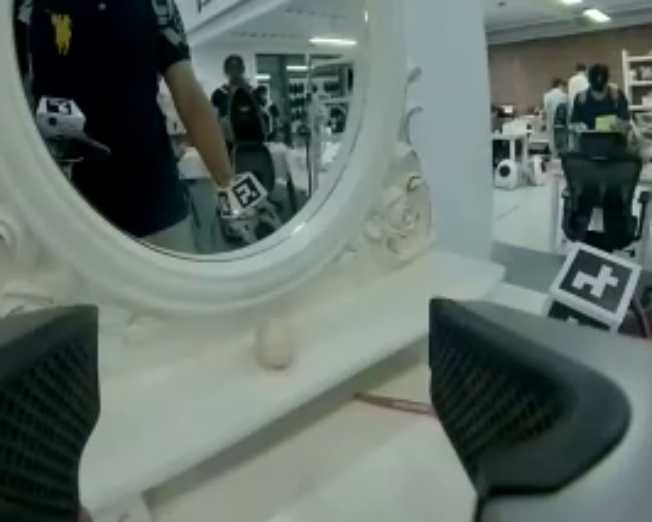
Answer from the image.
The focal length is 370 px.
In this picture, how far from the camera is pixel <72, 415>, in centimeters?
7.4 cm.
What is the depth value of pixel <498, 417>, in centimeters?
7.5 cm.
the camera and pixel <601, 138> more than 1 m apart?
Yes.
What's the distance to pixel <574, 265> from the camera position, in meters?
0.307 m.
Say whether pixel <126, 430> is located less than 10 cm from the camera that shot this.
No.
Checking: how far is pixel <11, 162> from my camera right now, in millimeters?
227 mm.
